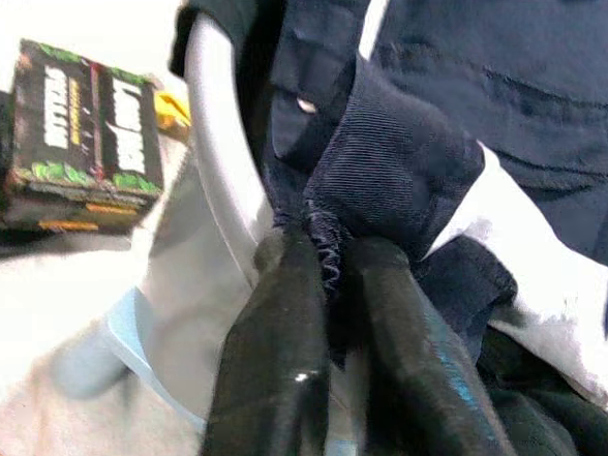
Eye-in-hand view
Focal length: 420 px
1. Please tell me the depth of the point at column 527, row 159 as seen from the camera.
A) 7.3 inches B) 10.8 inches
A) 7.3 inches
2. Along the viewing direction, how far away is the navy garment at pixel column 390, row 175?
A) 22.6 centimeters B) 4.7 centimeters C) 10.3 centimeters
C) 10.3 centimeters
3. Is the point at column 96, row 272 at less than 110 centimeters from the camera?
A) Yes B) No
A) Yes
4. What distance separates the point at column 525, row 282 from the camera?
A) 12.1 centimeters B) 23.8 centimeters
A) 12.1 centimeters
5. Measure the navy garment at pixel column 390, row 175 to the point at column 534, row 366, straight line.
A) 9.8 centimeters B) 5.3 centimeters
A) 9.8 centimeters
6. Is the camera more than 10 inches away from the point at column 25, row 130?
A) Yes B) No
A) Yes
